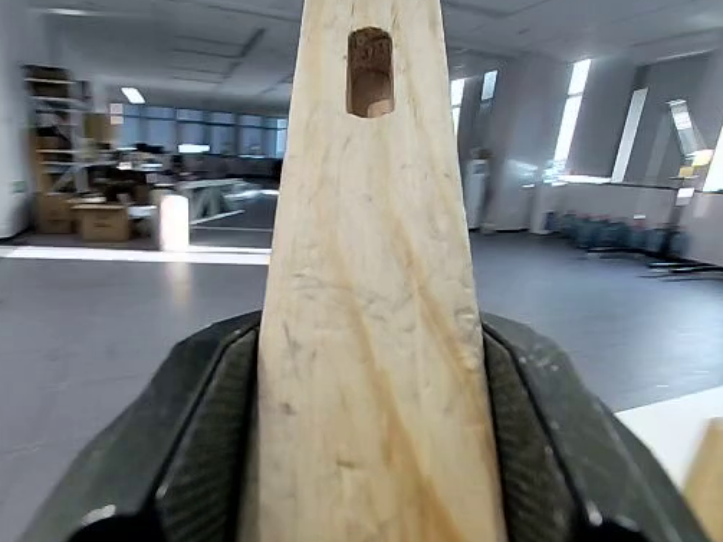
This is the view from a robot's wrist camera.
Prompt: distance camera the loose wooden leg at column 372, row 263
Response: 0.082 metres

Prompt: distance camera the point at column 314, row 173
Response: 0.093 metres

Prompt: distance camera the point at column 449, row 429
Response: 0.068 metres

Prompt: distance camera the point at column 335, row 437
Response: 0.069 metres

